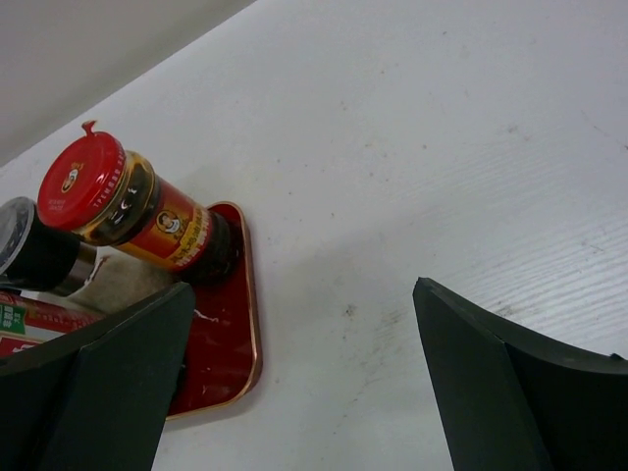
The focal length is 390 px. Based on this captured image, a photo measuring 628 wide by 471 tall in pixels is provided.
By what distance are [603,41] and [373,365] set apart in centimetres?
27.5

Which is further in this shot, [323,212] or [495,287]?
[323,212]

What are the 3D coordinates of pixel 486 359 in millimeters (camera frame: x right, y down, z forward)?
(38, 27, 85)

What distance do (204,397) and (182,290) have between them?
0.18 metres

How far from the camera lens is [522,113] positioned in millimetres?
272

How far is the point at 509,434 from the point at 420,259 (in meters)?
0.19

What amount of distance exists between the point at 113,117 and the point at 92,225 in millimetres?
372

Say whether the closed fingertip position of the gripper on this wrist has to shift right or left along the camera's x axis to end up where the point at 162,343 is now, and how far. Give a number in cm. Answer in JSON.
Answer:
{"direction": "left", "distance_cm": 4.2}

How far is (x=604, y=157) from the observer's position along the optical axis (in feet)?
0.78

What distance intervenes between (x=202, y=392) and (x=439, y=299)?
0.23m

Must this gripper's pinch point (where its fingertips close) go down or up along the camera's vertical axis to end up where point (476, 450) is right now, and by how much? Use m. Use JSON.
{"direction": "down", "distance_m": 0.032}

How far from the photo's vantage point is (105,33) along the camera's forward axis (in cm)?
51.2

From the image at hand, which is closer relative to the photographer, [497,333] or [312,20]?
[497,333]

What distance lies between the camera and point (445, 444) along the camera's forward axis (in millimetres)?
213

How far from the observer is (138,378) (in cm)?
10.4

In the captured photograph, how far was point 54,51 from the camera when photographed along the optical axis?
519 millimetres

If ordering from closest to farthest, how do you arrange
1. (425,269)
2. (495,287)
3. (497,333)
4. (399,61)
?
(497,333), (495,287), (425,269), (399,61)

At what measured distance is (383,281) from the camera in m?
0.27

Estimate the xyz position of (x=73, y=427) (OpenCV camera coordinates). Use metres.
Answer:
(-0.049, 0.038, 0.076)

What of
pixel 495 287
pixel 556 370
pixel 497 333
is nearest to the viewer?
pixel 556 370

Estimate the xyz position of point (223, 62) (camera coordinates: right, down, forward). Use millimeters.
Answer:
(-111, -212, 461)

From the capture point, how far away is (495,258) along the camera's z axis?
241 millimetres

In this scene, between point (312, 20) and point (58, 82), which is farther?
point (58, 82)

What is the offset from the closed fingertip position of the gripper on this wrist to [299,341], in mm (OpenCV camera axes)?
(-6, 54, 126)

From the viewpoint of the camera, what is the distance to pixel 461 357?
0.10 metres

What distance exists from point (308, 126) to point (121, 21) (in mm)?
342

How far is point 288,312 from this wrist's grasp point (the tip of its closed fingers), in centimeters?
14.5
